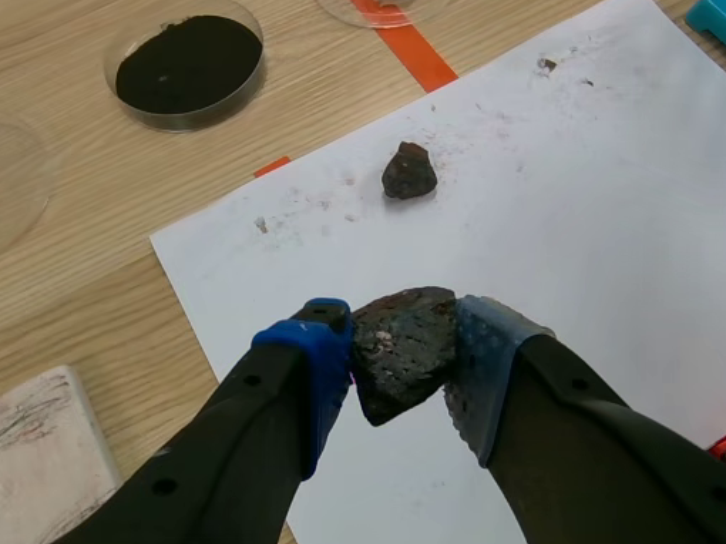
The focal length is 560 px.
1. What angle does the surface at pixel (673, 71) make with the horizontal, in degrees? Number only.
1
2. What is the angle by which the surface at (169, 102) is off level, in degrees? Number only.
5
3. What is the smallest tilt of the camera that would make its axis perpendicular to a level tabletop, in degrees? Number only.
27
